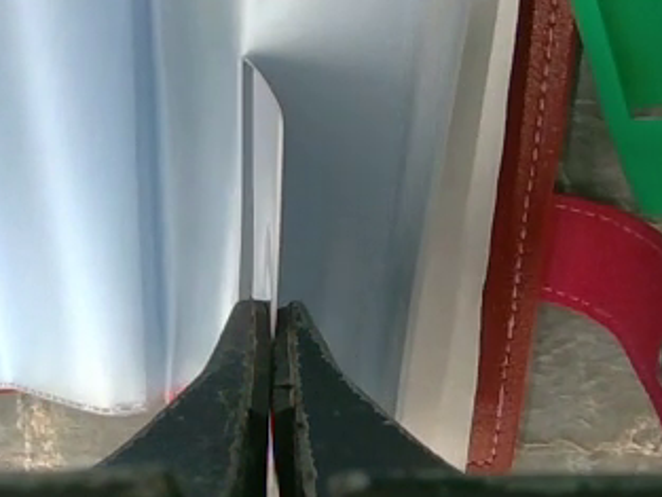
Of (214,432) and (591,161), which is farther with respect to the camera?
(591,161)

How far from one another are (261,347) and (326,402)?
2.5 centimetres

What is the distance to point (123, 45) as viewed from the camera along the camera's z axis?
15.8 centimetres

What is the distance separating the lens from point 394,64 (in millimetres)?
151

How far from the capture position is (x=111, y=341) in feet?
0.582

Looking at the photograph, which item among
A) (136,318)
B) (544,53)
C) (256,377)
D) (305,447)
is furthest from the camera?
(136,318)

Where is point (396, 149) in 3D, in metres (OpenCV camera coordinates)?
(0.012, -0.019, 0.155)

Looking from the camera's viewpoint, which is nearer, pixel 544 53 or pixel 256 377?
pixel 256 377

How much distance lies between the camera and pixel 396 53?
0.150m

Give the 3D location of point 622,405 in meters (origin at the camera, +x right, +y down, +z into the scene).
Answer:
(0.057, 0.031, 0.166)

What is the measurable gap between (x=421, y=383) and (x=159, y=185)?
0.067 meters

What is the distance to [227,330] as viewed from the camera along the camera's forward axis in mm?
129

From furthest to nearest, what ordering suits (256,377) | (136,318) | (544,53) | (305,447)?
(136,318), (544,53), (256,377), (305,447)

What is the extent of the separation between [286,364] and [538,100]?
69mm

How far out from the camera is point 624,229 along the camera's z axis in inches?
5.91

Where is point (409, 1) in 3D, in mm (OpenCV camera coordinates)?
(14, -44, 147)

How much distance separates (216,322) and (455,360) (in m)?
0.050

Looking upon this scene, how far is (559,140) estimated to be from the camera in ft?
0.493

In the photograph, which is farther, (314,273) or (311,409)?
(314,273)

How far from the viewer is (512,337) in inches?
6.45

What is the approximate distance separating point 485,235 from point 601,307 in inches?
0.98

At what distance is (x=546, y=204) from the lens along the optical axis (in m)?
0.155
